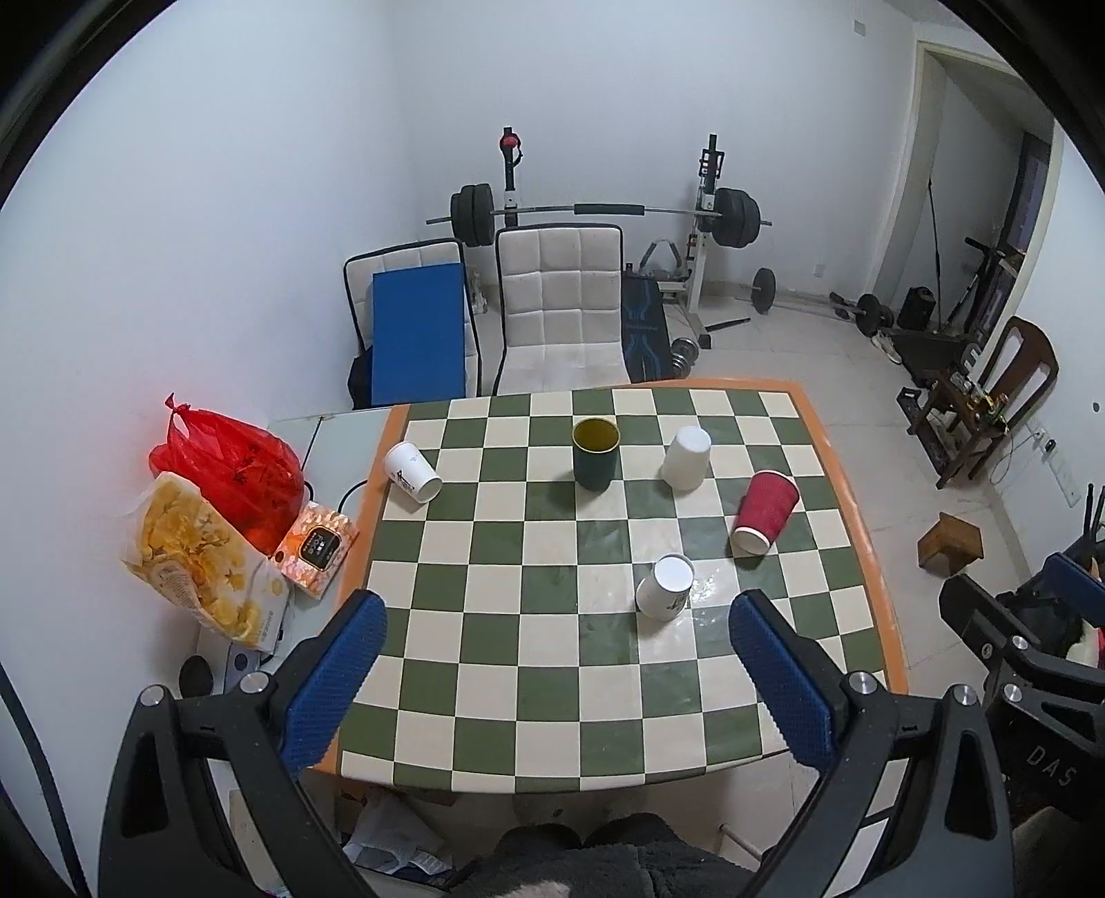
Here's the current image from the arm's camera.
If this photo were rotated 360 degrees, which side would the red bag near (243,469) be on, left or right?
Left.
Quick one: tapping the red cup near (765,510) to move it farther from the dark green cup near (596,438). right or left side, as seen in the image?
Left.
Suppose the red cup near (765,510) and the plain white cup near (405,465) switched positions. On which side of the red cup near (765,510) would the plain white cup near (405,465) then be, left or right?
Right.
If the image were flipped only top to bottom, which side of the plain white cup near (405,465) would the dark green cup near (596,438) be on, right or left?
Right.
